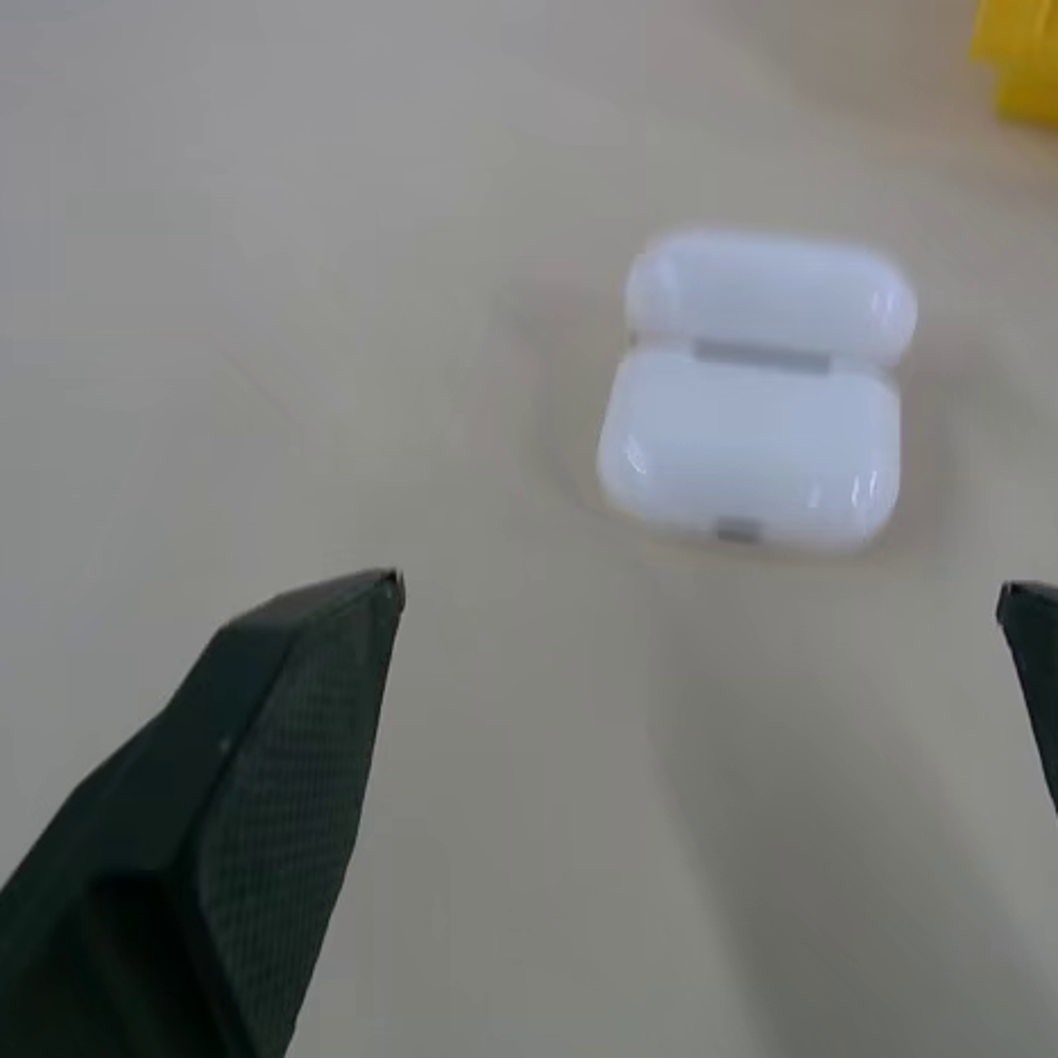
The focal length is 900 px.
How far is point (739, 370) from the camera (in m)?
0.171
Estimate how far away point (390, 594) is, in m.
0.100
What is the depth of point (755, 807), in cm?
12.9
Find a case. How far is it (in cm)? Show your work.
Position in the image: (753, 397)
Endpoints: (616, 371), (899, 406)
Apparent size = √((899 - 616)² + (406 - 371)²) = 285 px
Actual size ≈ 5.4 cm
Depth = focal length · actual size / apparent size = 900 · 5.4 / 285 = 17.1 cm
